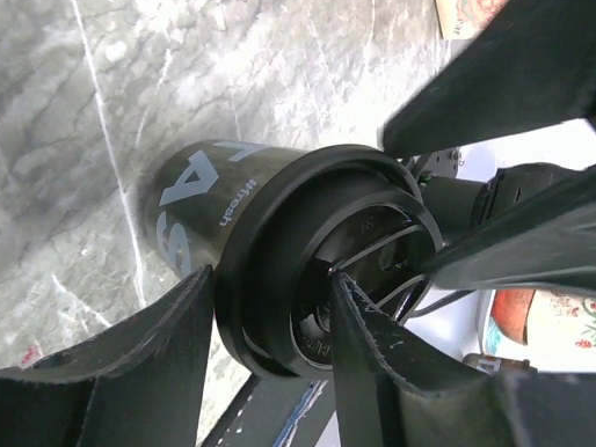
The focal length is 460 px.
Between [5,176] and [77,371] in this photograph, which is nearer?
[77,371]

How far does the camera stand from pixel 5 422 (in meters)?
0.04

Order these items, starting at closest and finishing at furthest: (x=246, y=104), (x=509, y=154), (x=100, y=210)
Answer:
(x=100, y=210) → (x=246, y=104) → (x=509, y=154)

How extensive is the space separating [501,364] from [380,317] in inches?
29.07

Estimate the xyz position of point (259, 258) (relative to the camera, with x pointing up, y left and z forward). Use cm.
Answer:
(-1.1, 1.2, 13.6)

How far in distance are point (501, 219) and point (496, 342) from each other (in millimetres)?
750

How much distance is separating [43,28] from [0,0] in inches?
0.59

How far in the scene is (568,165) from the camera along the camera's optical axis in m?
0.63

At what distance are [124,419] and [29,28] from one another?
150mm

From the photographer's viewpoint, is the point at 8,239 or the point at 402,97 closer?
the point at 8,239

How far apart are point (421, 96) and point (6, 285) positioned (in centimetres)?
16.4

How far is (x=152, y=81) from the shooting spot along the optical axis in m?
0.20

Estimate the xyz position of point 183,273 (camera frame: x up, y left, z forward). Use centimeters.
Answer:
(-1.9, 4.4, 17.3)

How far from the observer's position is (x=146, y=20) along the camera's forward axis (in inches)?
7.56

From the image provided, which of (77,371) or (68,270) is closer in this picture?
(77,371)

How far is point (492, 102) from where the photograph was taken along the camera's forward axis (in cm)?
15.4

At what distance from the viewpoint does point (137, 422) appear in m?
0.07

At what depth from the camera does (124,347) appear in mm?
83

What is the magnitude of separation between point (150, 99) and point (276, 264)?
0.11 metres

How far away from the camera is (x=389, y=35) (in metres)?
0.36

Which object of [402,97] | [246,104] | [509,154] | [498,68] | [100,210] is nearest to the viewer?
[498,68]

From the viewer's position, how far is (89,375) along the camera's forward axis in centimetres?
6.1

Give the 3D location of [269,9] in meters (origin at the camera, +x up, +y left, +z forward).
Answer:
(0.118, 0.016, 0.250)
